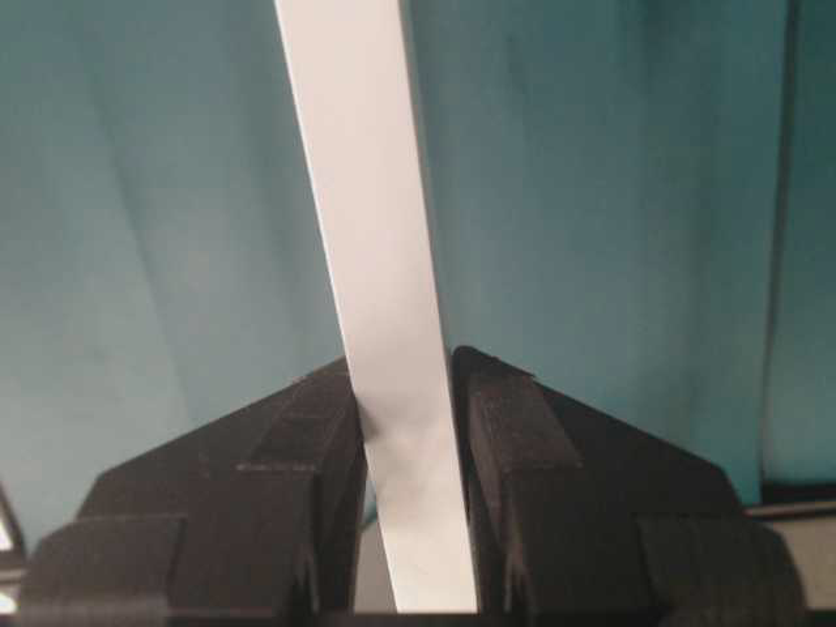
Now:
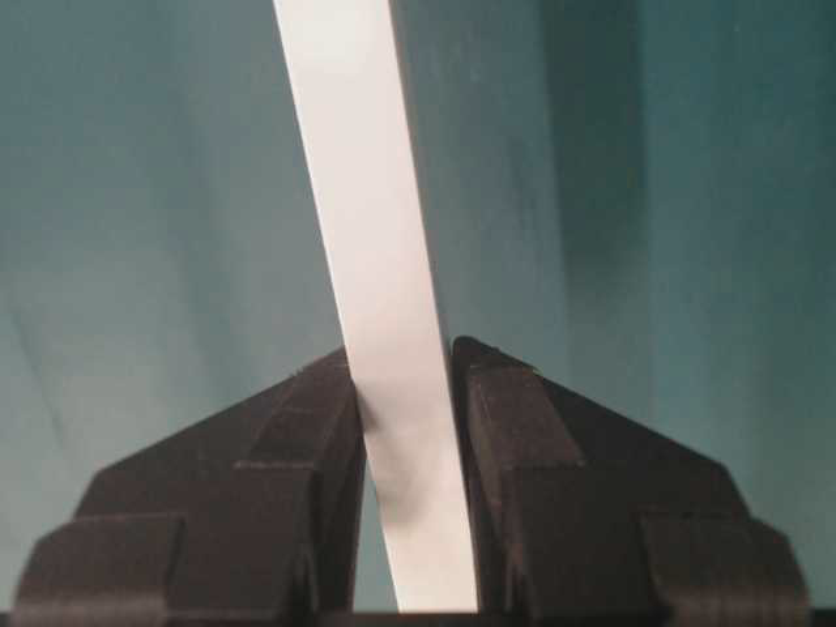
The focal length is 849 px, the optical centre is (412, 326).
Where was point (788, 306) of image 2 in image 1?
[724, 207]
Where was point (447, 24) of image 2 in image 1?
out of view
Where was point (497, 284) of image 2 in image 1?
[503, 187]
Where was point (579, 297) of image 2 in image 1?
[565, 198]
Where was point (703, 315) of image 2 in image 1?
[660, 214]
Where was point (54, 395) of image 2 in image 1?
[161, 273]
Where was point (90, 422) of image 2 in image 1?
[188, 296]
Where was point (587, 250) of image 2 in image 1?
[571, 161]
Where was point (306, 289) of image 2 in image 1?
hidden
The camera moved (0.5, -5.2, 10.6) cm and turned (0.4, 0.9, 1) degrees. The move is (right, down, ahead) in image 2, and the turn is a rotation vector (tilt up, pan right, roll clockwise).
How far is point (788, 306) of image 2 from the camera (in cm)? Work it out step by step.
In image 1: (724, 207)
Lens distortion: small
With the camera's turn undone = (724, 207) rotated by (-0.4, -0.9, -1) degrees = (707, 208)
Shift in y = 208 − 306 = -98 px
Pixels from centre = 208 − 326 = -118 px
Depth = (focal length × move down − pixels from centre × move ahead) / shift = (849 × (-5.2) − (-118) × 10.6) / (-98) = (-4414.8 − (-1250.8)) / (-98) = -3164 / (-98) = 32.3 cm
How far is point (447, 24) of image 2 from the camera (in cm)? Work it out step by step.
In image 1: out of view, so can't triangulate
Depth by eye ≈ 28.7 cm
